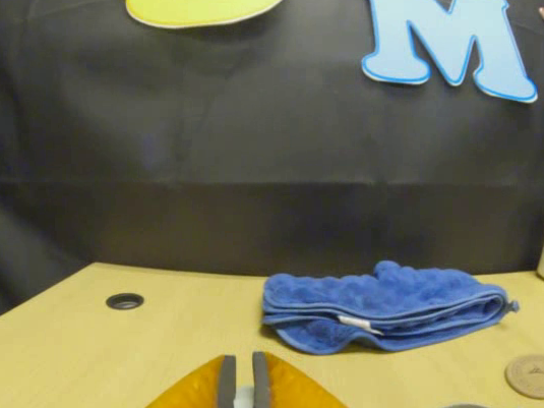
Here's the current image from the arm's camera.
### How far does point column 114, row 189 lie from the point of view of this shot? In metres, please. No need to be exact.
0.52 metres

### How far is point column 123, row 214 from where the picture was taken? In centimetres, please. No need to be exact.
54 centimetres

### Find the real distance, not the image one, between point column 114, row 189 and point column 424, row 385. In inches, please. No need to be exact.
22 inches

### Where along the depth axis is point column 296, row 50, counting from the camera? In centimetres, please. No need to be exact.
50 centimetres

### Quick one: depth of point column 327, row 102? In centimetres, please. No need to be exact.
51 centimetres

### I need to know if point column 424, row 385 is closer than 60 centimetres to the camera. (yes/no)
Yes

